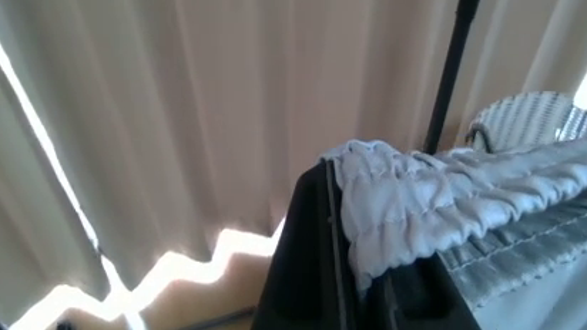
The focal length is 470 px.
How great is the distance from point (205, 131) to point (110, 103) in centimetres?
20.2

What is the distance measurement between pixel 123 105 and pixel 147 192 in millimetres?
239

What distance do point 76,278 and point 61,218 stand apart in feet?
0.686

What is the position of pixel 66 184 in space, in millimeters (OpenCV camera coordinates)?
(-470, 41, 969)

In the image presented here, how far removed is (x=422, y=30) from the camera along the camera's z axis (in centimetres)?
103.1

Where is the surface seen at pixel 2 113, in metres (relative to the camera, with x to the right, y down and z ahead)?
(-0.513, -0.090, 0.835)

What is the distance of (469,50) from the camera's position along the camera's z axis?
44.21 inches

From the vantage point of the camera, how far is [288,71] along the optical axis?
3.235ft

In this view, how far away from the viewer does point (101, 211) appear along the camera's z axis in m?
1.047

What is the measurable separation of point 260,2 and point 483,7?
52.9cm

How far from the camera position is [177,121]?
0.973 m

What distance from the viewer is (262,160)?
1.116 m

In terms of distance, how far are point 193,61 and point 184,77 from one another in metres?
0.036

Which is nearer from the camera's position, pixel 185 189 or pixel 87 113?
pixel 87 113

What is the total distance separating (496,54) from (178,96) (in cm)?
78.8

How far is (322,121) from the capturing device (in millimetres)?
1099

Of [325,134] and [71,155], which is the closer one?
[71,155]

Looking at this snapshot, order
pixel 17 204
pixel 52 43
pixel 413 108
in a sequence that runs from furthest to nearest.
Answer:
pixel 413 108 > pixel 17 204 > pixel 52 43

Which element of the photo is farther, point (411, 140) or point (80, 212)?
point (411, 140)

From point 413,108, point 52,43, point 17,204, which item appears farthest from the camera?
point 413,108

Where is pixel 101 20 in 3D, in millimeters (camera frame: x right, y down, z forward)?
(-321, -241, 803)

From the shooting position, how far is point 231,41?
0.901 meters

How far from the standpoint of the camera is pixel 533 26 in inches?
45.41
